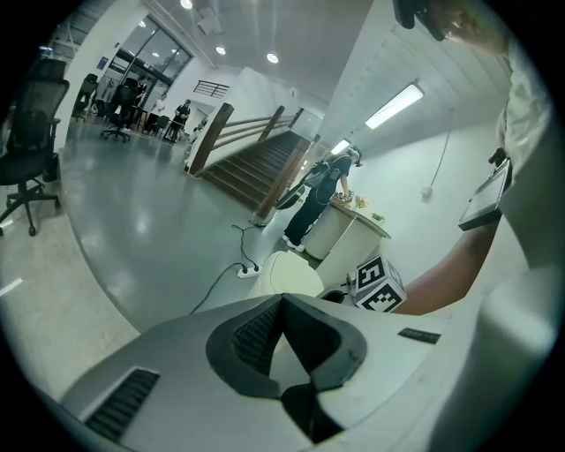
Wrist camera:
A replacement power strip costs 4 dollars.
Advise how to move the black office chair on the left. Roll it gently by its backrest.
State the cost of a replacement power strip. A replacement power strip costs 4 dollars.
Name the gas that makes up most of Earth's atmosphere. Nitrogen.
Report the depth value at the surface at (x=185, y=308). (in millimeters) 470
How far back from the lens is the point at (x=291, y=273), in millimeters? 419
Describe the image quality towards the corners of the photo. The corners are dark and the view is strongly curved, as with a fisheye lens.
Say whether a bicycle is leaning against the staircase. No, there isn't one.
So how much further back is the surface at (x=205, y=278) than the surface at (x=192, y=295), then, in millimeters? 130
